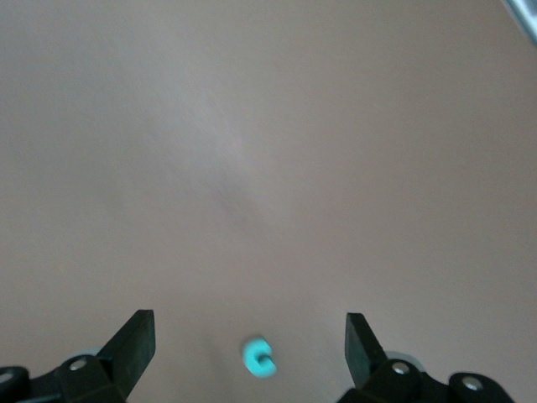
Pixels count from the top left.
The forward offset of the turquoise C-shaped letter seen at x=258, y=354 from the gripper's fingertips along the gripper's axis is 91 mm.
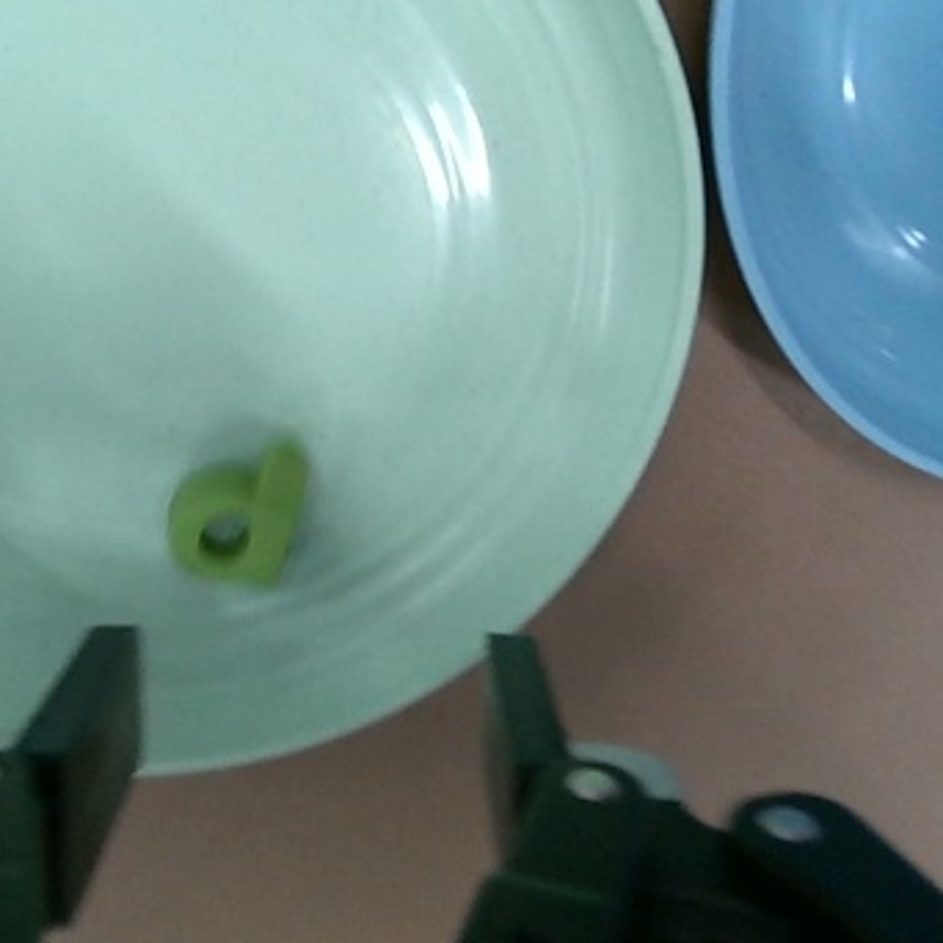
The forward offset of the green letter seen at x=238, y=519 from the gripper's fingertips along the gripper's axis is 57 mm.
